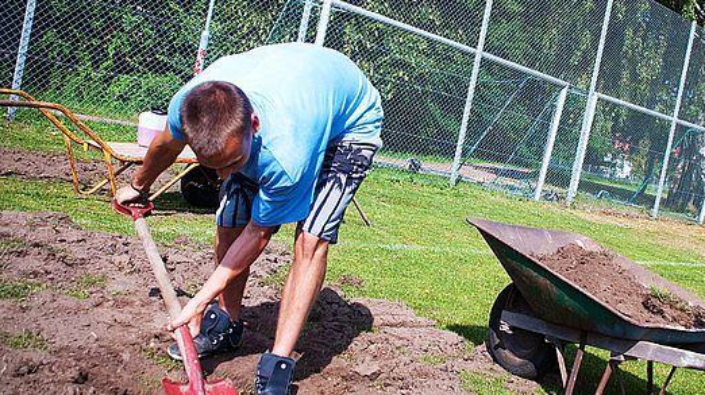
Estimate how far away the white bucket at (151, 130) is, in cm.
561.7
